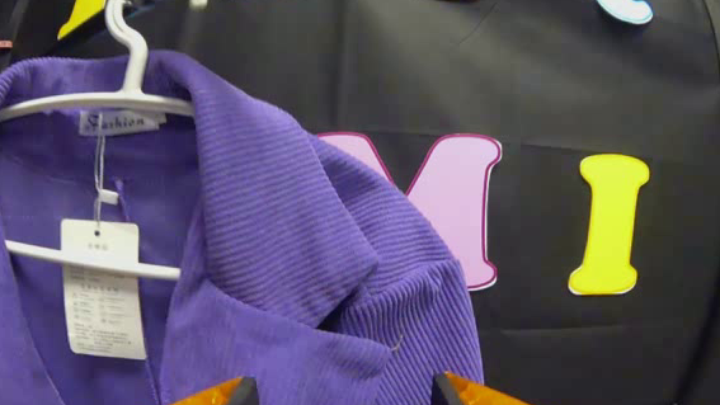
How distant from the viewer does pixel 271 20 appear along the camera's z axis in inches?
27.89

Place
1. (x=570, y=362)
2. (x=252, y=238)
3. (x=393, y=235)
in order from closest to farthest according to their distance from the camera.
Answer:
1. (x=252, y=238)
2. (x=393, y=235)
3. (x=570, y=362)

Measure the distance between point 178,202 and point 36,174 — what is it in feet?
0.309

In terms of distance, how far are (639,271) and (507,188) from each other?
331 millimetres

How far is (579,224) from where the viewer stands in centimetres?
64.4

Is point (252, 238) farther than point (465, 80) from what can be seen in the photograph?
No

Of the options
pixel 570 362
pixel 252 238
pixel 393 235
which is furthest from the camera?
pixel 570 362

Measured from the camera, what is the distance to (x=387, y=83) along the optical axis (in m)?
0.690

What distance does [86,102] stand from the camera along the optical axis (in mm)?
170

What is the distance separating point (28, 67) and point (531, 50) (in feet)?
2.485

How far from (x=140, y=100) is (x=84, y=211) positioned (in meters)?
0.076

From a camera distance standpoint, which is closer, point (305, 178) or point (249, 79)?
point (305, 178)

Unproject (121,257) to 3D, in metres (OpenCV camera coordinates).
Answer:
(-0.126, 0.034, 0.187)

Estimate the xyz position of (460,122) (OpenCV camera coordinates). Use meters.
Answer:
(0.174, -0.155, 0.674)

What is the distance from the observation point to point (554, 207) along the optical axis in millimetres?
650

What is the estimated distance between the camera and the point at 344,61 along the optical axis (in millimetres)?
698

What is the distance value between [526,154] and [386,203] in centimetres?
54.4

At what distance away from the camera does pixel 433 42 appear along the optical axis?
0.685 metres

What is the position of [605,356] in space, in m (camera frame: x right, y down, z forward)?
(0.473, 0.334, 0.627)

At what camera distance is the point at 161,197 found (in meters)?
0.193

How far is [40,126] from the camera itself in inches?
6.77

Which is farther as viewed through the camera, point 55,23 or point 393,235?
point 55,23

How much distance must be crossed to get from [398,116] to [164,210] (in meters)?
0.549
